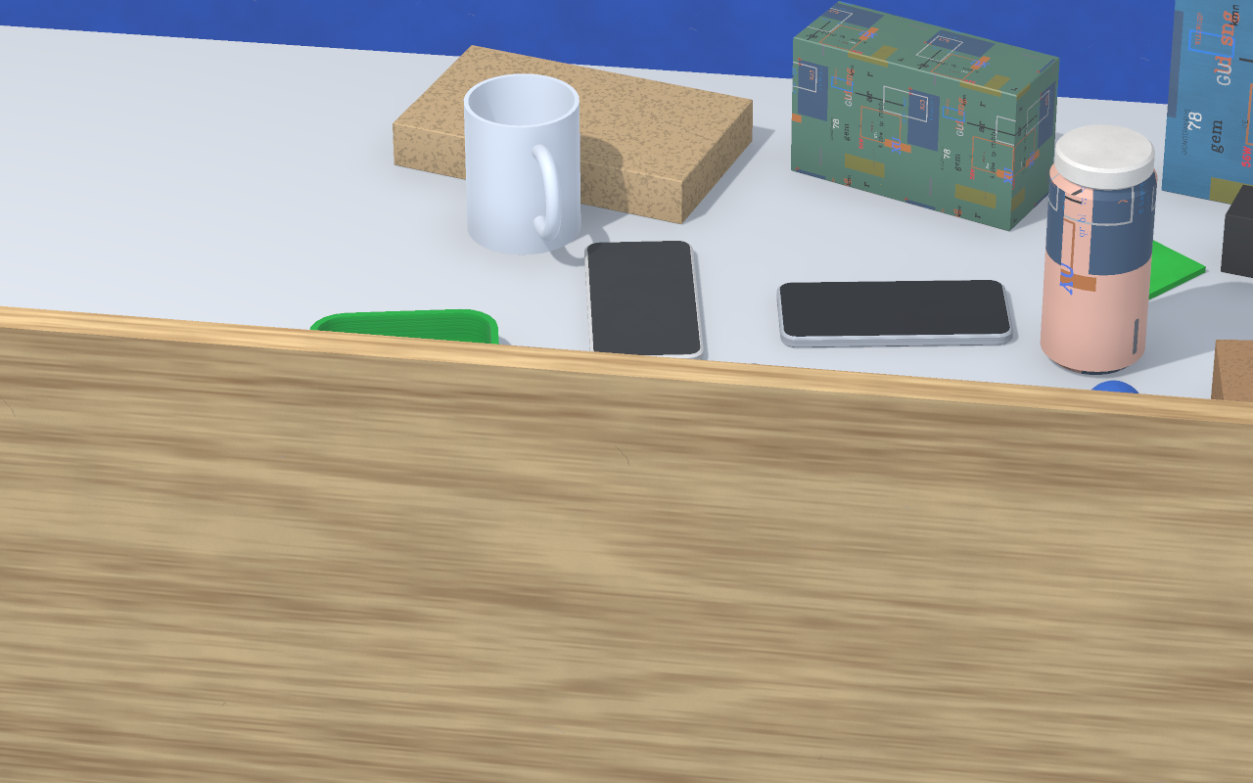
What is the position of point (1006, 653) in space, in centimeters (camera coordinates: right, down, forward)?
(18.9, 13.0, 203.8)

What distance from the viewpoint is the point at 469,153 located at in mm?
2695

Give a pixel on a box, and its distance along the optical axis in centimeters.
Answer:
[923,115], 272.5 centimeters

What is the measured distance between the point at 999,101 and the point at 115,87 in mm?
651

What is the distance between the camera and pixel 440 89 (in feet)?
9.31

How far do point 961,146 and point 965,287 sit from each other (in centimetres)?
11.6

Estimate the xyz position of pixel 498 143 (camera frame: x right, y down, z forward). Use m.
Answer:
(-0.083, -0.162, 2.669)

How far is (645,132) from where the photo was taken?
2784 mm

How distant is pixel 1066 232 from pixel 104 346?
0.73 meters

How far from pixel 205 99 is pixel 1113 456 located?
1.10 meters

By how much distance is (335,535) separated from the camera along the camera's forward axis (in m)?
2.06

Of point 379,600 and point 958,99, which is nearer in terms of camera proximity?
point 379,600

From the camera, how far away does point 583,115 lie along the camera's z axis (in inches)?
110.47

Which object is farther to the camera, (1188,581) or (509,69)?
(509,69)

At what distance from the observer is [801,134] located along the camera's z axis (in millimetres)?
2787

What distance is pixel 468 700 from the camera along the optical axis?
210.5 centimetres

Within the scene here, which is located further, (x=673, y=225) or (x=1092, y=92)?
(x=1092, y=92)

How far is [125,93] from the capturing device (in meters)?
2.91
